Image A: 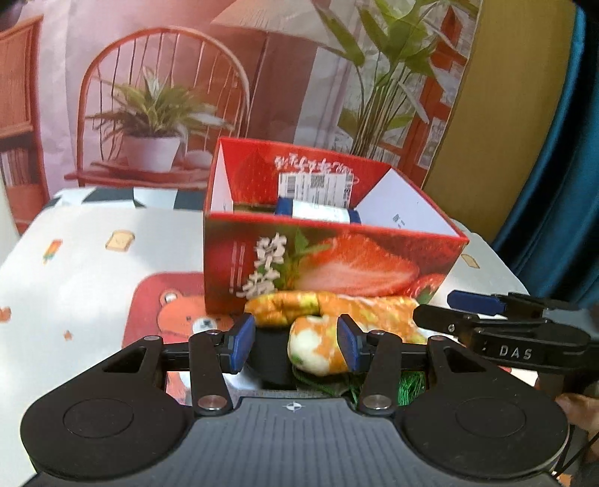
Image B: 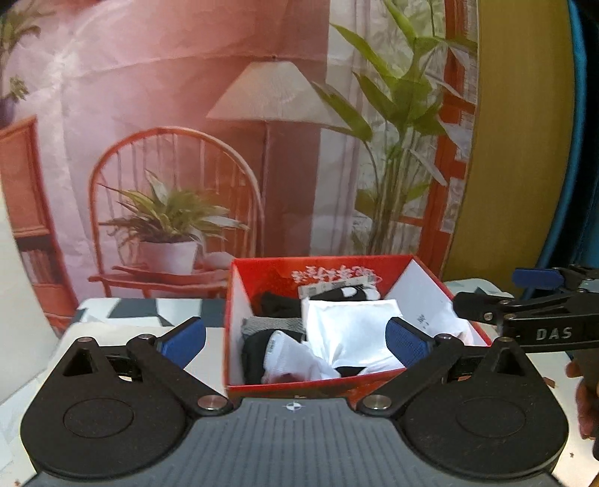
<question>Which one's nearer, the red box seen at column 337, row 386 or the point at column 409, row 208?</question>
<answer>The red box seen at column 337, row 386.</answer>
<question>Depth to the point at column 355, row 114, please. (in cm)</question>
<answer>About 48.7 cm.</answer>
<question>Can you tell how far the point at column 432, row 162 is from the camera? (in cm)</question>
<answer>About 54.7 cm.</answer>
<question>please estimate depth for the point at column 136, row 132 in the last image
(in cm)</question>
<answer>About 44.4 cm.</answer>
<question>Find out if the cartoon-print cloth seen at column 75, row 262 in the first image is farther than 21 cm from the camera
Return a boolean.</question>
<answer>True</answer>
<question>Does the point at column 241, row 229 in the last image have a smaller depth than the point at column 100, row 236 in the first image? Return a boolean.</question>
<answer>False</answer>
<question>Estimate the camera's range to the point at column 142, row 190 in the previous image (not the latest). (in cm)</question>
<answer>About 45.5 cm.</answer>
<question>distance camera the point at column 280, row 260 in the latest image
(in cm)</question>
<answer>About 40.5 cm.</answer>
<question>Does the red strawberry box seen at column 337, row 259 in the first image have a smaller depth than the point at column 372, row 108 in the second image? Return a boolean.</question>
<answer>True</answer>
